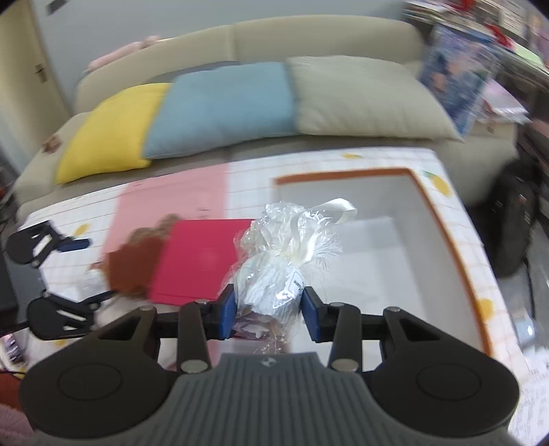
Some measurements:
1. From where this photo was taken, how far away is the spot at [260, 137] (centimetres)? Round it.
62 centimetres
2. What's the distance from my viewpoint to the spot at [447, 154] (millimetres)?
615 millimetres
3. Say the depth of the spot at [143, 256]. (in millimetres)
318 millimetres
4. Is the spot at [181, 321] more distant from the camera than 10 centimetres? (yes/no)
no
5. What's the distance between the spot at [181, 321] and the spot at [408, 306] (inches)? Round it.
14 inches
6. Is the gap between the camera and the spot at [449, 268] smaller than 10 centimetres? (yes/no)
no
